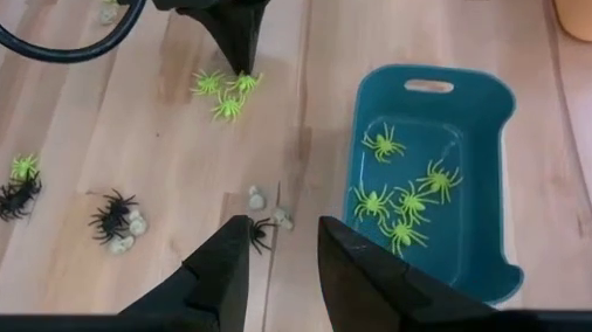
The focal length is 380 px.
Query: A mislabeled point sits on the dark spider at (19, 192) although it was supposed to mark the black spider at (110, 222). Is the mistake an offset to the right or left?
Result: left
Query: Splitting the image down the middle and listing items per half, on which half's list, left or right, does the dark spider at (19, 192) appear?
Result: left
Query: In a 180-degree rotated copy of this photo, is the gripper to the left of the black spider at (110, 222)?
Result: yes
